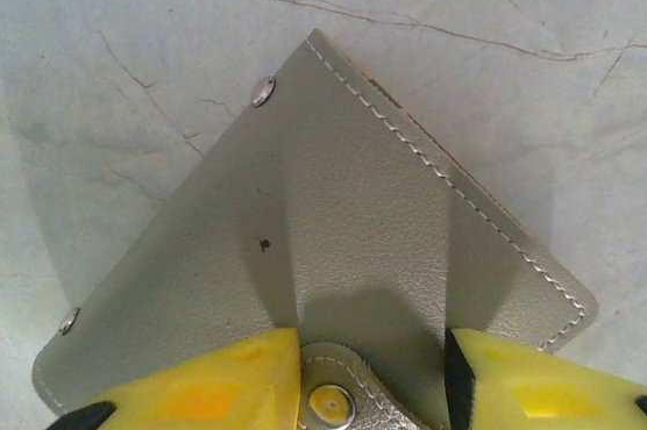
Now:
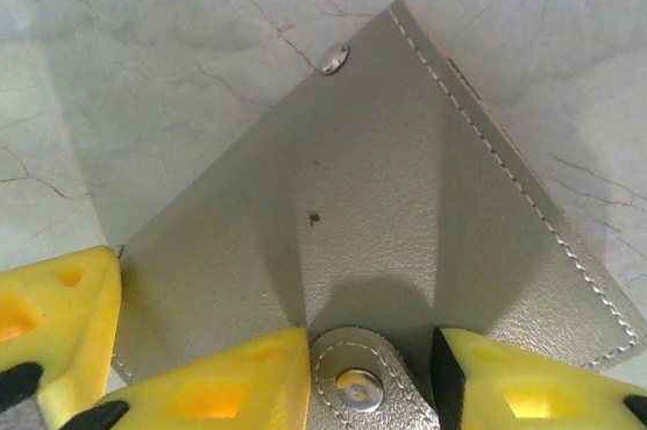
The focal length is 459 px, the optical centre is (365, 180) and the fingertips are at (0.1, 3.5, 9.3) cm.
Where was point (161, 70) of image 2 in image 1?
[72, 168]
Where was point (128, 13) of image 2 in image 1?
[39, 115]
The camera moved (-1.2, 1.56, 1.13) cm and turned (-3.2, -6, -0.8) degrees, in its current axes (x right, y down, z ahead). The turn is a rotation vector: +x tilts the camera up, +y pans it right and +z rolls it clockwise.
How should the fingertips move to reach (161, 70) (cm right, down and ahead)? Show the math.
Match in image 1: (72, 168)
Lens distortion: small
Corrected for the turn = (72, 168) rotated by (3.2, 6, 0.8) degrees = (135, 140)
Parallax in y = 140 - 70 = 70 px
Pixels from centre = 140 - 180 = -40 px
Depth = (focal length * move down - pixels from centre * move ahead) / parallax = (459 * 1.56 - (-40) * 1.13) / 70 = (716.04 - (-45.2)) / 70 = 761.24 / 70 = 10.9 cm
Right of the camera = (x - centre x) * depth / focal length = (161 - 365) * 10.9 / 459 = -4.8 cm
Down from the camera = (y - centre y) * depth / focal length = (70 - 180) * 10.9 / 459 = -2.6 cm
From the fingertips = (right, down, depth) - fingertips = (-4.8, -2.6, 10.9) - (0.1, 3.5, 9.3) = (-4.9, -6.1, 1.6) cm
Would the fingertips close on that exact spot? no
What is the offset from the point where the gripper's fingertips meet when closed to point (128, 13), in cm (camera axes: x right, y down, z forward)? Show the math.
Match in image 1: (39, 115)
Lens distortion: small
Corrected for the turn = (39, 115) rotated by (3.2, 6, 0.8) degrees = (105, 90)
Parallax in y = 90 - 13 = 77 px
Pixels from centre = 90 - 180 = -90 px
Depth = (focal length * move down - pixels from centre * move ahead) / parallax = (459 * 1.56 - (-90) * 1.13) / 77 = (716.04 - (-101.7)) / 77 = 817.74 / 77 = 10.6 cm
Right of the camera = (x - centre x) * depth / focal length = (128 - 365) * 10.6 / 459 = -5.5 cm
Down from the camera = (y - centre y) * depth / focal length = (13 - 180) * 10.6 / 459 = -3.9 cm
From the fingertips = (right, down, depth) - fingertips = (-5.5, -3.9, 10.6) - (0.1, 3.5, 9.3) = (-5.6, -7.4, 1.3) cm
Would the fingertips close on that exact spot? no
